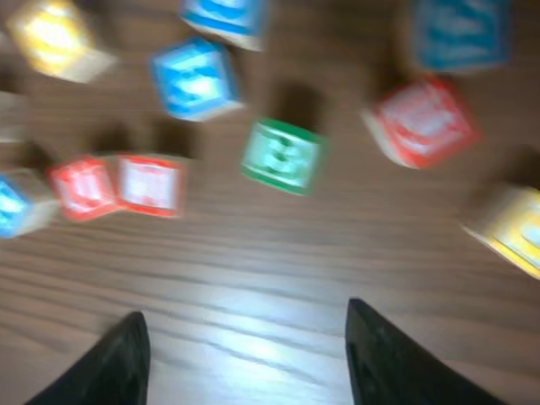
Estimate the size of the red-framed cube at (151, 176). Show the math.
Physical size ≈ 3.1 cm
Endpoints: (148, 214), (153, 156)
Size in pixels = √((153 - 148)² + (214 - 156)²) = 58 px
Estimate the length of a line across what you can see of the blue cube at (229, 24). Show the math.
Physical size ≈ 3.4 cm
Endpoints: (191, 24), (263, 24)
Size in pixels = 263 - 191 = 72 px
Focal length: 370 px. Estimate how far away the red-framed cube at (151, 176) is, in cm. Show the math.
Depth = focal length × physical size / size in pixels = 370 × 3.1 / 58 = 19.8 cm
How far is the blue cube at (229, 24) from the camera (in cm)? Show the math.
Depth = focal length × physical size / size in pixels = 370 × 3.4 / 72 = 17.5 cm
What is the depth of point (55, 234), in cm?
24.4
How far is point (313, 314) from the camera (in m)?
0.216
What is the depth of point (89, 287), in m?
0.245
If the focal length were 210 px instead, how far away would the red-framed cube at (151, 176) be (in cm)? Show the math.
Depth = focal length × physical size / size in pixels = 210 × 3.1 / 58 = 11.2 cm
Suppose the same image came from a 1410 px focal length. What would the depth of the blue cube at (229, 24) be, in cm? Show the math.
Depth = focal length × physical size / size in pixels = 1410 × 3.4 / 72 = 66.6 cm
